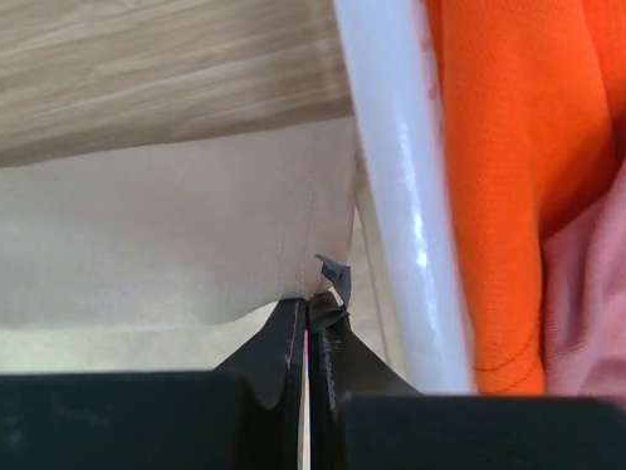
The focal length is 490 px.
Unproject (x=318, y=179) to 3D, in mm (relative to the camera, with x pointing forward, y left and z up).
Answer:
(199, -2, 22)

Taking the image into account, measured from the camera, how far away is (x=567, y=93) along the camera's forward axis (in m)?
0.106

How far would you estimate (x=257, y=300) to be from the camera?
22.6cm

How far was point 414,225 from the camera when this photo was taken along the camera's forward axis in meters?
0.102

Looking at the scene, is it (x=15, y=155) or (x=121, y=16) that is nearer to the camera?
(x=121, y=16)

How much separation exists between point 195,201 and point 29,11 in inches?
3.79

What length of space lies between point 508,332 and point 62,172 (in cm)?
18.8

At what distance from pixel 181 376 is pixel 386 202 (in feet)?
0.238

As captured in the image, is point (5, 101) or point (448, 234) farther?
point (5, 101)

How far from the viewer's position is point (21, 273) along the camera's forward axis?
0.739 feet

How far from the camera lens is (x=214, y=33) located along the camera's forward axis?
190 millimetres

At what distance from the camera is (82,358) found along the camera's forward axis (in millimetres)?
242

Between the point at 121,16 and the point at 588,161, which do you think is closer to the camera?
the point at 588,161

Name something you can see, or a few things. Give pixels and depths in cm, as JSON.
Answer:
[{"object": "bright orange shirt", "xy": [504, 128], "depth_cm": 10.7}]

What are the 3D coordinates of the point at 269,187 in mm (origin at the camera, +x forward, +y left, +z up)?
(205, 18, 19)

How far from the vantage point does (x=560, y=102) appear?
107 millimetres

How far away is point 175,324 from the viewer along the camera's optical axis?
22.8cm

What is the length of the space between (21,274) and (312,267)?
134 millimetres
